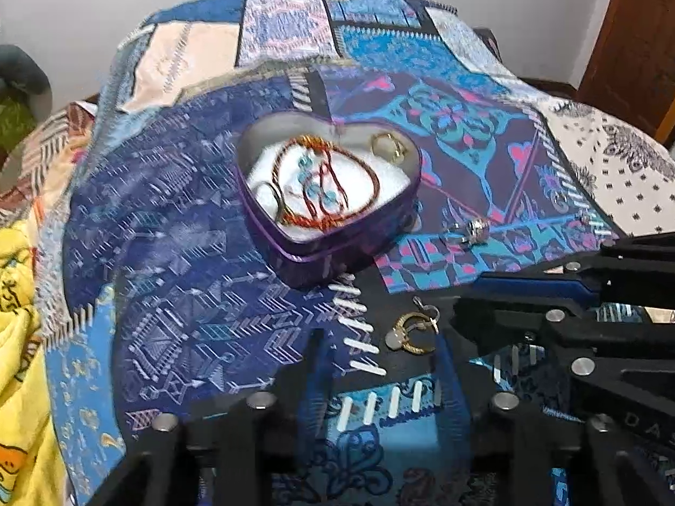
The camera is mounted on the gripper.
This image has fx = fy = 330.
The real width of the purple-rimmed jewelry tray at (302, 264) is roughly 85 mm.
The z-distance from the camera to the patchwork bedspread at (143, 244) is 145 mm.
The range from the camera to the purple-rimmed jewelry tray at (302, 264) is 137 mm.
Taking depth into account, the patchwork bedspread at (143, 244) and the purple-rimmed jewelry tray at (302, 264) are 98 mm apart.
